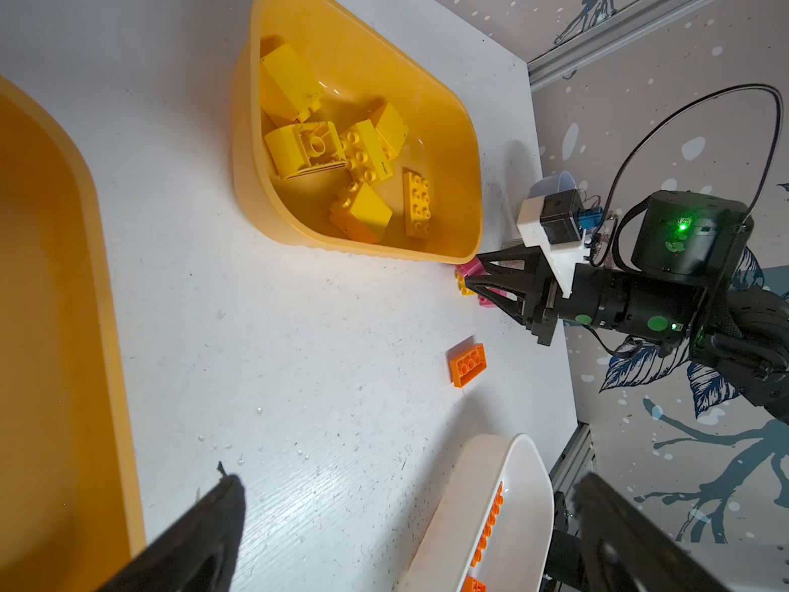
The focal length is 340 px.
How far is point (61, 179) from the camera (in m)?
0.14
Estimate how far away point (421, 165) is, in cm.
39.6
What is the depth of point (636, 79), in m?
0.61
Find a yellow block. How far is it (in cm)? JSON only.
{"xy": [358, 211], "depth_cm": 28.3}
